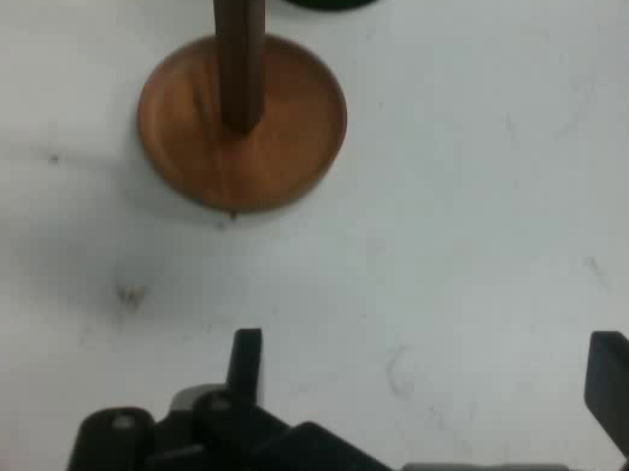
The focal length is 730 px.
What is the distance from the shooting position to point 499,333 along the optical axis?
0.48 m

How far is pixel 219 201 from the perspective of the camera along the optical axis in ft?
1.63

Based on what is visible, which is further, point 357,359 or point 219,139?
point 219,139

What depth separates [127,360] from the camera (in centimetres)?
45.1

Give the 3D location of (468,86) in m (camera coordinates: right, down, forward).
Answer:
(0.120, -0.117, 0.570)

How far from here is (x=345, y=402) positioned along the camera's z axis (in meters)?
0.45

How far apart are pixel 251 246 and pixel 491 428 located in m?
0.19

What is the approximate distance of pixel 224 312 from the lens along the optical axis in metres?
0.47

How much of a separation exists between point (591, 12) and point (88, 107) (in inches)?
16.39

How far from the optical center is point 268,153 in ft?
1.69

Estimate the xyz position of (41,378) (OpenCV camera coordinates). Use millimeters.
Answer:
(-165, 87, 443)

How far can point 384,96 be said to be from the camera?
1.838 feet

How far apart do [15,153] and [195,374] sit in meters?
0.21

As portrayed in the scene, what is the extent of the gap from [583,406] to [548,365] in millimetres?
31

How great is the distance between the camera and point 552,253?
505 mm

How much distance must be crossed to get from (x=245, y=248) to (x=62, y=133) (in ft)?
0.53

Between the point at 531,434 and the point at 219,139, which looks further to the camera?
the point at 219,139

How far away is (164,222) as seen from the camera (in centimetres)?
49.7

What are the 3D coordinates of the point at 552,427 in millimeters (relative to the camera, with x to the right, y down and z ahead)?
(144, 116, 451)

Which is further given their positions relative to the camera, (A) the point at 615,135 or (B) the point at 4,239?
(A) the point at 615,135

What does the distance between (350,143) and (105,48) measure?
20.6 cm
